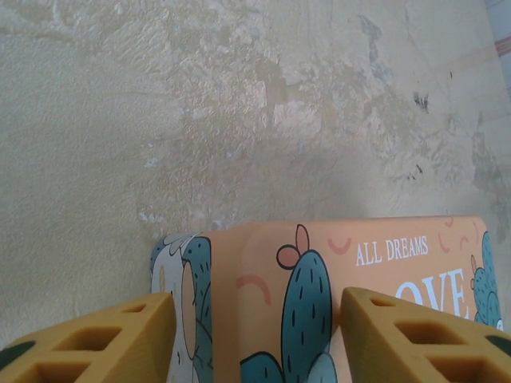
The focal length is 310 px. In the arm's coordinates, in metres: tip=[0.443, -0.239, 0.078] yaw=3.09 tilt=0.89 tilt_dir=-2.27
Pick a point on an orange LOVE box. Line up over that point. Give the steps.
Orange LOVE box: at (256, 289)
Spot straight below the gripper: (254, 302)
Offset right in the image ≈ -0.009 m
Offset up in the image ≈ 0.006 m
Image right, in the arm's axes = (cos(yaw), sin(yaw)) = (cos(3.09), sin(3.09)) = (-0.999, 0.052)
Image up, in the arm's axes = (-sin(yaw), cos(yaw)) = (-0.052, -0.999)
Move = offset right × image right + offset up × image up = -0.009 × (-0.999, 0.052) + 0.006 × (-0.052, -0.999) = (0.009, -0.006) m
New position = tip + move = (0.443, -0.239) + (0.009, -0.006) = (0.452, -0.245) m
Distance to move = √(0.009² + (-0.006)²) = 0.011 m
Lined up before the move (within 0.02 m)? 0.011 < 0.02, so yes
